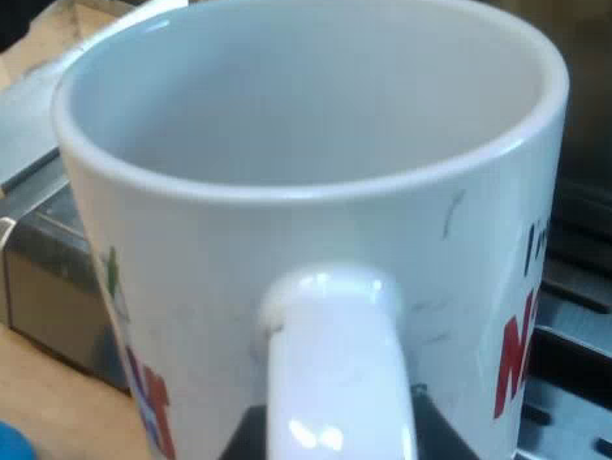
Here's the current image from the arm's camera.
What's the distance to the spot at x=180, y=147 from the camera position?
The camera is 0.164 metres from the spot at x=180, y=147.
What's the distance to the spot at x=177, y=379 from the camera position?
The camera is 0.125 metres from the spot at x=177, y=379.
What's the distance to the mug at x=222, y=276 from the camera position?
The camera is 0.108 metres from the mug at x=222, y=276.
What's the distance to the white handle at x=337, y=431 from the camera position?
The camera is 0.086 metres from the white handle at x=337, y=431.
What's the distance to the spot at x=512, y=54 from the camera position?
The camera is 0.144 metres from the spot at x=512, y=54.
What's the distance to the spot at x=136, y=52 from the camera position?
The camera is 0.154 metres from the spot at x=136, y=52.
